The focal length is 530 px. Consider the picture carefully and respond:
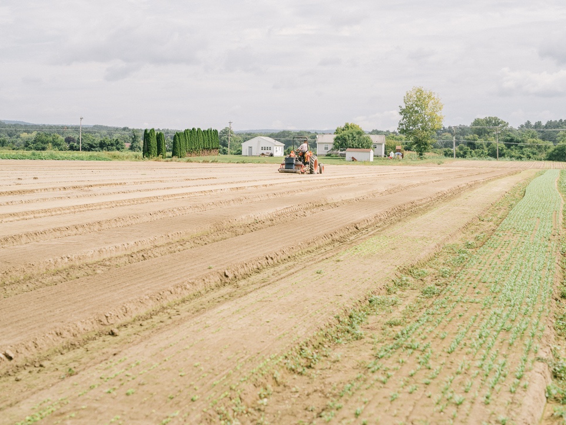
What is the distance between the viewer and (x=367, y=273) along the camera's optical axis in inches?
341

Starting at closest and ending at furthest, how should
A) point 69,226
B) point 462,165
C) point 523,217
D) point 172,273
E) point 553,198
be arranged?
point 172,273 → point 69,226 → point 523,217 → point 553,198 → point 462,165

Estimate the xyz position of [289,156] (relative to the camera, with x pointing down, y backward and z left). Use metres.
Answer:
(-3.58, -33.60, -0.41)

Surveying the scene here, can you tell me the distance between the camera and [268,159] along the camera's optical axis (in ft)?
208

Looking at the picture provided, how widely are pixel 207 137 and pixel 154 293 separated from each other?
66883 mm

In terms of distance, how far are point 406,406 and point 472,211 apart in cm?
1398

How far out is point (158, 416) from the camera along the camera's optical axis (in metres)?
4.08

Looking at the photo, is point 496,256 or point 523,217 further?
point 523,217

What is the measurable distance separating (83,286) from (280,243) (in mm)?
4530

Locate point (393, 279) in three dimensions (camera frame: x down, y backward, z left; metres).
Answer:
(1.06, -8.33, -1.74)

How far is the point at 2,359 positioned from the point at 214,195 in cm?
1427

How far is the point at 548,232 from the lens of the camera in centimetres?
1285

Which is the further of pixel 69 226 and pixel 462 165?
pixel 462 165

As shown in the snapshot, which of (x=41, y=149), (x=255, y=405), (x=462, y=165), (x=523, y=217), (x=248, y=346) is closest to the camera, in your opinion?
(x=255, y=405)

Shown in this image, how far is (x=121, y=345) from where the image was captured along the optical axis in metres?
5.65

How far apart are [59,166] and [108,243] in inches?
1113

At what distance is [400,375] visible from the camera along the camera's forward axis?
4887 millimetres

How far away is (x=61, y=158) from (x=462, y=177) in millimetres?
34074

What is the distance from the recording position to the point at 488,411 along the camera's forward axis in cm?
427

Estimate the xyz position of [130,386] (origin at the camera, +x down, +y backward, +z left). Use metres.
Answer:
(1.51, -4.54, 1.32)

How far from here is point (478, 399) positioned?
4.44 m

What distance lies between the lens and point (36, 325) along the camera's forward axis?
5952 mm
